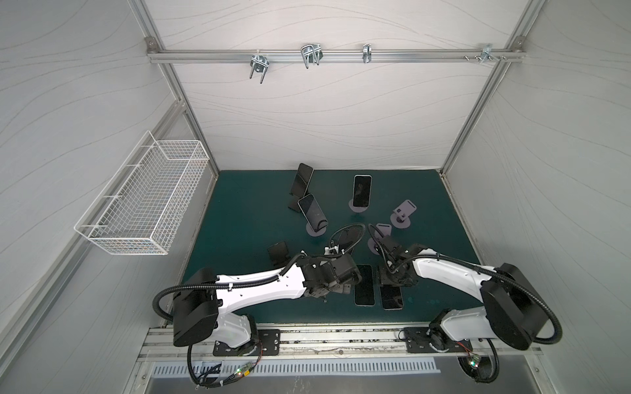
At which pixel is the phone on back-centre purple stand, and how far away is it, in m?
(308, 204), 0.949 m
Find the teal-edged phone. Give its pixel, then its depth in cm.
(363, 296), 87.3 cm
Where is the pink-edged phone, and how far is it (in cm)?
(343, 237), 99.0 cm
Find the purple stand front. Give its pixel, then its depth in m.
(400, 218), 0.996 m
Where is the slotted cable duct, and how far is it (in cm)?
(423, 364), 72.2 cm
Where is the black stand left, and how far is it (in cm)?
(277, 251), 84.3 cm
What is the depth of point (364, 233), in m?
0.614
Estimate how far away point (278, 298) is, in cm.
50.3
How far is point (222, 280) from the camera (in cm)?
44.9
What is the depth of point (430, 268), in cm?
58.2
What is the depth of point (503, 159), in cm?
88.2
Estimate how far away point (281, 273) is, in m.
0.500
